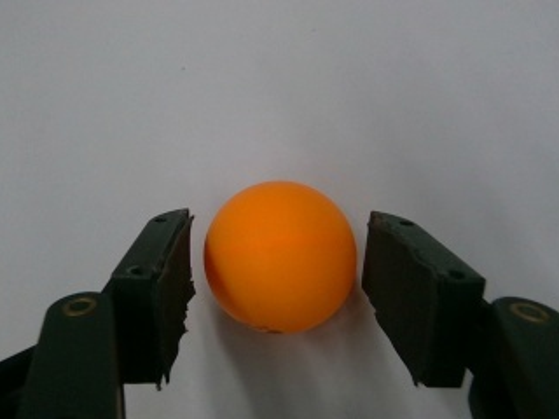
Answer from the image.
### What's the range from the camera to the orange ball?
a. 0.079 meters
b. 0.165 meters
a

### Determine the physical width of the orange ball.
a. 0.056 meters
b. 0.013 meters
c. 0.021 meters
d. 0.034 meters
d

